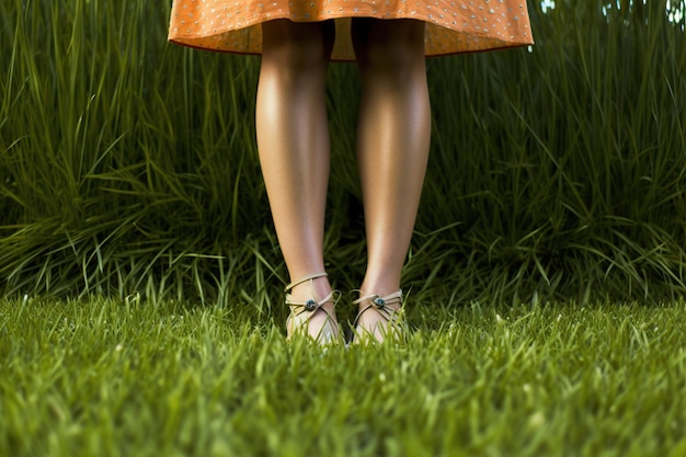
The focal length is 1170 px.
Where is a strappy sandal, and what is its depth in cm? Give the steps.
Location: (309, 311)
Edge pixels: (298, 280), (323, 343)
Apparent span = sqrt((323 - 298)^2 + (343 - 280)^2) = 68 px
Actual span: about 9.5 cm
Distance = focal length * actual span / apparent span = 1170 * 9.5 / 68 = 163.5 cm
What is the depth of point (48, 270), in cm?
202.6
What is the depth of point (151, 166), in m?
2.049
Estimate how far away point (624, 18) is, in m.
2.134
